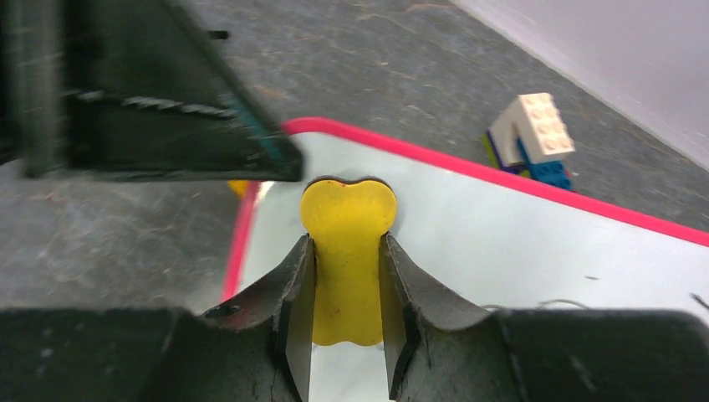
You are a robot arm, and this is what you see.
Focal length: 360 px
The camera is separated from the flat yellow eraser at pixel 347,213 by 13.9 centimetres.
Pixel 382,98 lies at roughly 40.7 centimetres from the camera.
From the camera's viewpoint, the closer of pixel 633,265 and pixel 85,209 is pixel 633,265.
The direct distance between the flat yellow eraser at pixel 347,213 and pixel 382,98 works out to 29.6 centimetres.
